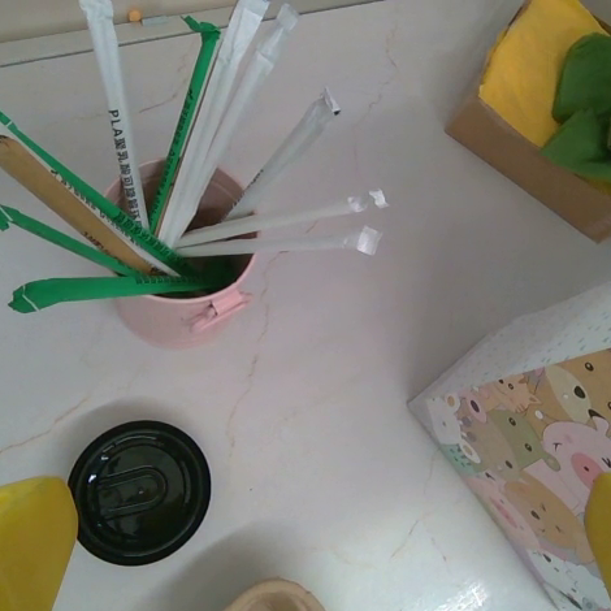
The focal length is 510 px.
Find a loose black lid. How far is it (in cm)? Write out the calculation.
Location: (141, 492)
Edges: (128, 422), (154, 561)
Size in pixels = √((154 - 128)² + (561 - 422)²) = 141 px
Real size ≈ 8.9 cm
Depth = focal length · real size / size in pixels = 510 · 8.9 / 141 = 32.2 cm
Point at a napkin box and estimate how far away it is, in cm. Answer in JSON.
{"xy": [538, 139], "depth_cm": 49.3}
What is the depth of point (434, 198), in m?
0.497
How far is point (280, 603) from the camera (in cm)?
33.1
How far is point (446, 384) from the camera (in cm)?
39.1
